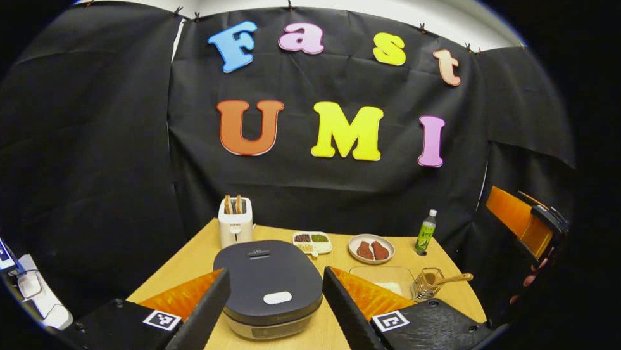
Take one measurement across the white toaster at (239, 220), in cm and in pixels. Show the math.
Actual span ≈ 11.0 cm
Edges: (219, 222), (253, 220)
Span in the image = √((253 − 219)² + (222 − 220)²) = 34 px
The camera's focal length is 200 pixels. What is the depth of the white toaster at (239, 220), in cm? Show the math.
Depth = focal length × actual span / span in the image = 200 × 11.0 / 34 = 64.7 cm
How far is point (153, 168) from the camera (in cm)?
83.2
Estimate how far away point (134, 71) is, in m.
0.57
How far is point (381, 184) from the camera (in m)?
0.88
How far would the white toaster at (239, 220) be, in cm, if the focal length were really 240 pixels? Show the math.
Depth = focal length × actual span / span in the image = 240 × 11.0 / 34 = 77.6 cm
